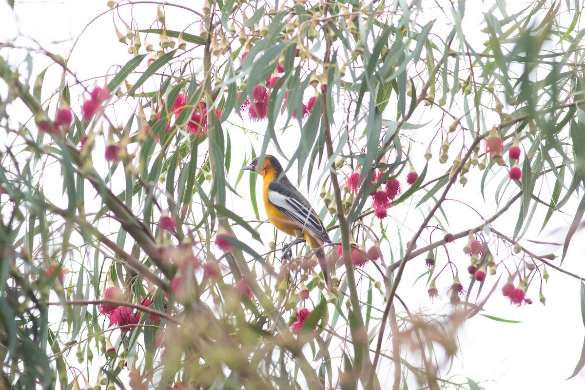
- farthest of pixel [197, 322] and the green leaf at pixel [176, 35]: the green leaf at pixel [176, 35]
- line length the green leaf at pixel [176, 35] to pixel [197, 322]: 42.4 centimeters
